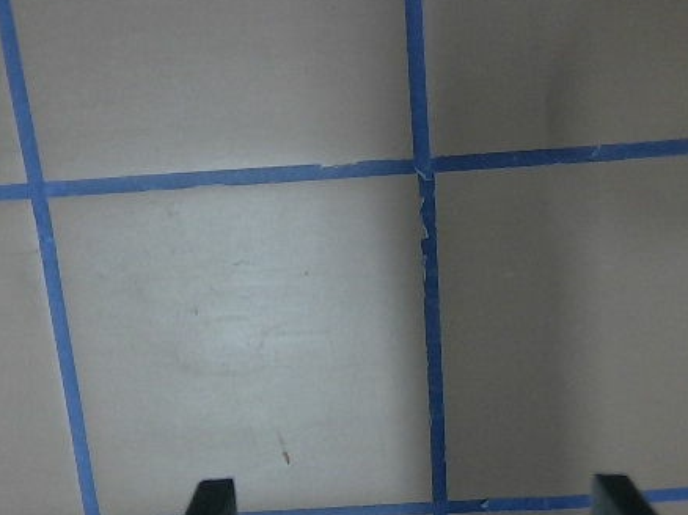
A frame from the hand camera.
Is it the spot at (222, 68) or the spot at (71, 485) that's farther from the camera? The spot at (71, 485).
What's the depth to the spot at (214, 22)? 42.4 cm.
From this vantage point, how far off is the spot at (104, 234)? 45.8 cm.
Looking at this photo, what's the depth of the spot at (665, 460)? 49.2 cm.
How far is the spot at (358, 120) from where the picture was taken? 43.7 cm.
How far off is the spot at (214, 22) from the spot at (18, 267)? 19.9 cm.
